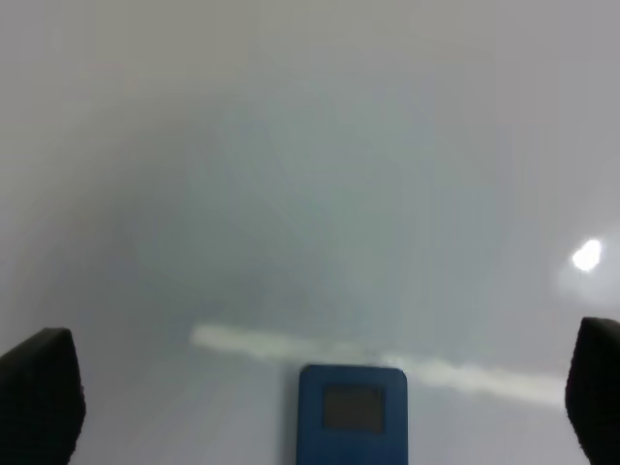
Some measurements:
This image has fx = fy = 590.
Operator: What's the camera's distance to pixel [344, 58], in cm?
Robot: About 36.4 centimetres.
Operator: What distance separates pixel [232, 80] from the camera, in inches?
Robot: About 14.4 inches.
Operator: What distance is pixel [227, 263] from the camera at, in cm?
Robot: About 33.3 centimetres.
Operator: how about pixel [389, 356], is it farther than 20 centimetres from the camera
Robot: Yes.
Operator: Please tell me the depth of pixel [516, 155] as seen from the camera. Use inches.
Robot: About 13.4 inches.
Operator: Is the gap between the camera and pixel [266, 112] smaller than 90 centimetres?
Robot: Yes.
